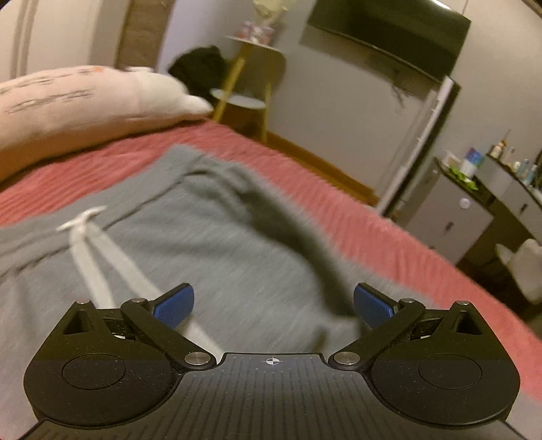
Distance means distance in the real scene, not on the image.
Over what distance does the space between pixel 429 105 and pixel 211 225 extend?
159.1cm

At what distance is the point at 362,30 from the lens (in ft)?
3.815

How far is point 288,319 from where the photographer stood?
20.7 cm

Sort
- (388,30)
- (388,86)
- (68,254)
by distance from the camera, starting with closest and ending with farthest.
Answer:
(68,254) < (388,30) < (388,86)

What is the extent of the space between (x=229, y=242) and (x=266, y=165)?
5.76 inches

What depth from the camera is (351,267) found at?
24.3 centimetres

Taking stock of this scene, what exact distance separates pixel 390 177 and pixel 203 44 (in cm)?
178.2

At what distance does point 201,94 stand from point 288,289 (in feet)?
5.395

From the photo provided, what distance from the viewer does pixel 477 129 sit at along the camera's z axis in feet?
3.608

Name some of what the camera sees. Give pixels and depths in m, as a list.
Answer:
- red ribbed bedspread (338, 210): 0.322 m
- wall TV (386, 30): 1.098 m
- grey cabinet (450, 216): 1.092 m
- yellow-legged side table (242, 100): 1.597 m
- white drawstring (88, 257): 0.180 m
- pink pillow (68, 108): 0.223 m

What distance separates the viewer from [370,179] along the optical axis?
1.626 m

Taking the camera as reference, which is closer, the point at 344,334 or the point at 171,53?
the point at 344,334

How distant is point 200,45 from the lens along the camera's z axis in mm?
1679

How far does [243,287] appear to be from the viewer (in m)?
0.221

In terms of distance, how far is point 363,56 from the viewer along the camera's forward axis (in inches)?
51.68

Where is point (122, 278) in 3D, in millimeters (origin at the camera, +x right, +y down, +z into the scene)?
(-123, 45, 180)

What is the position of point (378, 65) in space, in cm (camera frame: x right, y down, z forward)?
(68.2, -101.7, 129.9)

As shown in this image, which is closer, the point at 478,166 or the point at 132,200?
the point at 132,200
